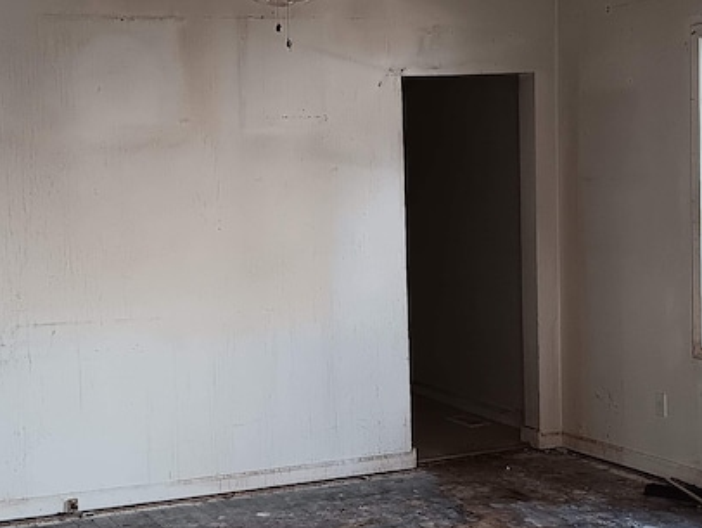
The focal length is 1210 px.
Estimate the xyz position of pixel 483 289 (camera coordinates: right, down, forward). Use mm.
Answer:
(876, 172, 8048)

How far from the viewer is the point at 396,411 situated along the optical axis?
22.2 ft

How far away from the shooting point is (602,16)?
6.63m

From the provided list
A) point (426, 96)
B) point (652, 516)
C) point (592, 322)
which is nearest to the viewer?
point (652, 516)

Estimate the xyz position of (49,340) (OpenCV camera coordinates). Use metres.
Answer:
(-1.49, 0.38, 5.95)

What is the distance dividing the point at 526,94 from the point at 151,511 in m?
3.18

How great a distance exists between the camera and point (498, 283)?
7.86m

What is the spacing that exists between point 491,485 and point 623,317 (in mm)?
1164

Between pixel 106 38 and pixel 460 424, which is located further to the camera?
pixel 460 424

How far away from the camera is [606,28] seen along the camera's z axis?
6.61m

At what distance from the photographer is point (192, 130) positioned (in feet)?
20.3

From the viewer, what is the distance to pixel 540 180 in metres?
7.04

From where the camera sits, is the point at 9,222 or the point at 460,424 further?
the point at 460,424

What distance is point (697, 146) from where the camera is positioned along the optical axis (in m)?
5.94

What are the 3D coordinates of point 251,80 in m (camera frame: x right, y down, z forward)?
(-0.52, -0.96, 6.32)

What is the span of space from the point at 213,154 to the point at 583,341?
2.38 metres

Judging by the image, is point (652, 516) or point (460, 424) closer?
point (652, 516)

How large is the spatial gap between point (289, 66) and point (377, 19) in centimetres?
58

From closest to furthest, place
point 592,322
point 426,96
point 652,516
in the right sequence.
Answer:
point 652,516 → point 592,322 → point 426,96

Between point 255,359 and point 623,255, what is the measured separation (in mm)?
2055

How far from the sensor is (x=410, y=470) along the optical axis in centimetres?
672

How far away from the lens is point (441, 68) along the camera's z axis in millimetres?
6773

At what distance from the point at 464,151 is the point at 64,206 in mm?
3118
